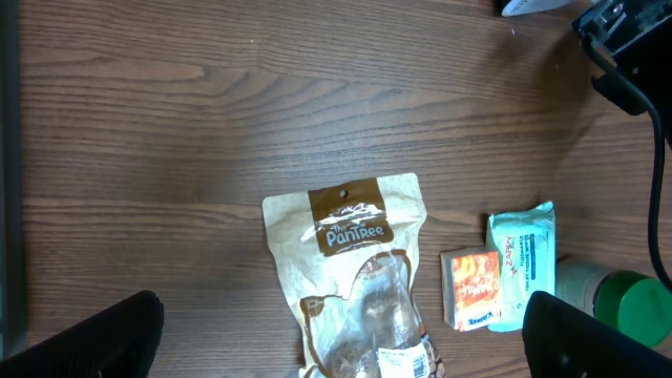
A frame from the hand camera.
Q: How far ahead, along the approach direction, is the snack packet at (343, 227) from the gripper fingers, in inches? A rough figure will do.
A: 8 inches.
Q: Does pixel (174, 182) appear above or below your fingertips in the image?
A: Above.
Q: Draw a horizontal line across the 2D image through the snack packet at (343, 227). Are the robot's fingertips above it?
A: No.
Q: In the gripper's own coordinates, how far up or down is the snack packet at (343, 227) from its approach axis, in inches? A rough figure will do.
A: 4 inches down.
